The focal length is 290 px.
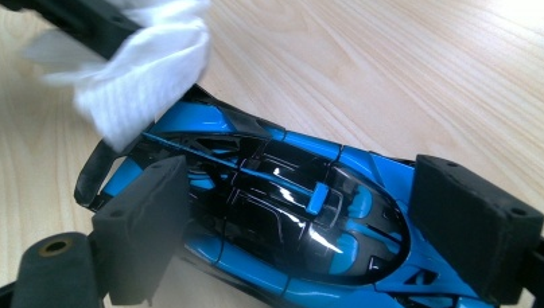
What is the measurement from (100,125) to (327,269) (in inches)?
3.72

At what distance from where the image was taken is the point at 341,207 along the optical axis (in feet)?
0.325

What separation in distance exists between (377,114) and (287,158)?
75 mm

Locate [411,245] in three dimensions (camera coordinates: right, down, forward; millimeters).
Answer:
(45, 30, 94)

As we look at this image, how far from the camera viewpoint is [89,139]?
16.6cm

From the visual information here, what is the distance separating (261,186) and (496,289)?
6.6cm

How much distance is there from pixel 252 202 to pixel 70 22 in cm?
10.1

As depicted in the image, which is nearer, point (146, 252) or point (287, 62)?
point (146, 252)

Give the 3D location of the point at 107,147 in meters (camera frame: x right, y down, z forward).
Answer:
(-0.066, -0.003, 0.118)

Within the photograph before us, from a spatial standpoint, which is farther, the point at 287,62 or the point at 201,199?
the point at 287,62

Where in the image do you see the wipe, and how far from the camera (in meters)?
(144,69), 0.112 meters

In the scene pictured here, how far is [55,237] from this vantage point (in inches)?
2.27

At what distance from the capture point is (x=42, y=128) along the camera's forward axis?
17.4 centimetres

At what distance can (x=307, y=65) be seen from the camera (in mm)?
184

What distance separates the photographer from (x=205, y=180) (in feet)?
0.348

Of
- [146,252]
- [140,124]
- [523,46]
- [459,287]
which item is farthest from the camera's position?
[523,46]

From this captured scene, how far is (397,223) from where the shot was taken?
0.322 ft

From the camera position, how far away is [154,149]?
0.111m
